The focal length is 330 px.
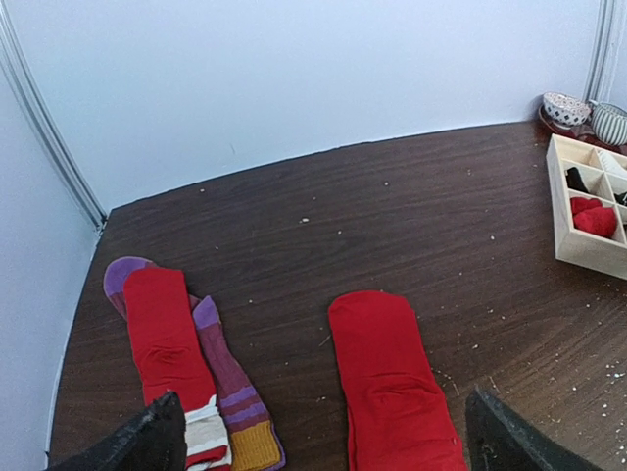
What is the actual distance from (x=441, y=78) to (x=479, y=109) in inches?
4.81

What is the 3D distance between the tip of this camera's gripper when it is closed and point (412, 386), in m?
0.199

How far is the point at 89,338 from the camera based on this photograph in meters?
0.348

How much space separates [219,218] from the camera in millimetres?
480

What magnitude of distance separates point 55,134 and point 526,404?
2.520 ft

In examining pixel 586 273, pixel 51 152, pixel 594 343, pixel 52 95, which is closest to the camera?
pixel 594 343

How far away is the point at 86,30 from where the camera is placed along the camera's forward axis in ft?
1.134

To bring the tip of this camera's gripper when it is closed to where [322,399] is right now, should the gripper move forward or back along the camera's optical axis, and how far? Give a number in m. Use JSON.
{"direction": "forward", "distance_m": 0.184}

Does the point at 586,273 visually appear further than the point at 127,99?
No

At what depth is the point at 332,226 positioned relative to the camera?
0.437m

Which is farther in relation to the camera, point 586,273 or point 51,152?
point 51,152

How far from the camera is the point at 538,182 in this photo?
454 millimetres

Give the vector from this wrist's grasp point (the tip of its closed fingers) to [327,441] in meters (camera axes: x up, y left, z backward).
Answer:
(-0.116, -0.003, -0.157)

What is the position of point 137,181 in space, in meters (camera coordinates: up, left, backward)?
(0.119, 0.345, -0.543)

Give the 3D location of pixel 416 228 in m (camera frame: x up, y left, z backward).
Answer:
(0.021, -0.122, -0.415)

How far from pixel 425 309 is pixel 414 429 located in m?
0.130

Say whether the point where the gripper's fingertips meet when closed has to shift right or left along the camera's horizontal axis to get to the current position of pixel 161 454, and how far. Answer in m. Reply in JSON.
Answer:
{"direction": "left", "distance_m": 0.049}

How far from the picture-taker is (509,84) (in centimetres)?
56.5

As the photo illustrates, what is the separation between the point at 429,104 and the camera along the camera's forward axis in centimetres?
56.8

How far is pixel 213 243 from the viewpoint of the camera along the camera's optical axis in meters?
0.442

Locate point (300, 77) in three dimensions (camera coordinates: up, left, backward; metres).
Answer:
(0.274, 0.037, -0.493)

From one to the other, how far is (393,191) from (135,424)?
0.450 meters

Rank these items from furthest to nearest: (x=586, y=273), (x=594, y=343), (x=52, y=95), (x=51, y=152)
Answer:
1. (x=51, y=152)
2. (x=52, y=95)
3. (x=586, y=273)
4. (x=594, y=343)

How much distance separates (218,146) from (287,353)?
15.33 inches

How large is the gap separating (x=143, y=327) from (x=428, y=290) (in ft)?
1.052

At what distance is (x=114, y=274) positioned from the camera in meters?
0.370
